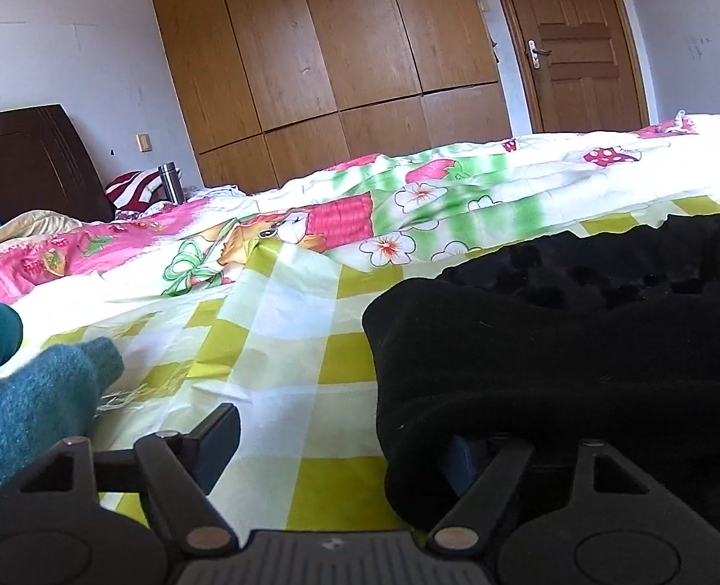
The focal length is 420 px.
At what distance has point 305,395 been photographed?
21.6 cm

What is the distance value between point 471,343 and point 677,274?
7.00 inches

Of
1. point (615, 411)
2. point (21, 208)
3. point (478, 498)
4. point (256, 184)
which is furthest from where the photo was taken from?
point (256, 184)

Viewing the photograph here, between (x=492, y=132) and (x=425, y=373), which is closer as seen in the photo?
(x=425, y=373)

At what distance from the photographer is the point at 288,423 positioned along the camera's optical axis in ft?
0.645

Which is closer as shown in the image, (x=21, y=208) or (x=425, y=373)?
(x=425, y=373)

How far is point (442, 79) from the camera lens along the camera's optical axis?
181.8 cm

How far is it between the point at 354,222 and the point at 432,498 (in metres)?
0.354

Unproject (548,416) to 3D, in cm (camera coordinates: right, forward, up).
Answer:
(5.7, 11.4, -3.6)

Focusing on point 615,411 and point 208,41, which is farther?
point 208,41

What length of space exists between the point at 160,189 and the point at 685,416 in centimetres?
155.1

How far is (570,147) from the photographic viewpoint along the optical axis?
2.135ft

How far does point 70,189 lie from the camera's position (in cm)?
105.8

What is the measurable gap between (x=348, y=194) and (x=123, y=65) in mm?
1649

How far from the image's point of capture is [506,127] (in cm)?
188.8

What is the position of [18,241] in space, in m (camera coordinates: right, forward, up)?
(-0.710, 0.667, 0.121)

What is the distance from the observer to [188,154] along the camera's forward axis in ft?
6.663

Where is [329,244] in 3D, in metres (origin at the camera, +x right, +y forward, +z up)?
(-0.031, 0.432, 0.050)

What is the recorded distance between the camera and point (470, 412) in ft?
0.390

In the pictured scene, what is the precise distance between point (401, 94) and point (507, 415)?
202.2cm

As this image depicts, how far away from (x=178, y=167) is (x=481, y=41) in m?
1.623

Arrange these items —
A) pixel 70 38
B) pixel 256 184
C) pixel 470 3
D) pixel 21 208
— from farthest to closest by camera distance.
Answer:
pixel 256 184, pixel 470 3, pixel 70 38, pixel 21 208

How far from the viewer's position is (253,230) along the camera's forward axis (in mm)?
488
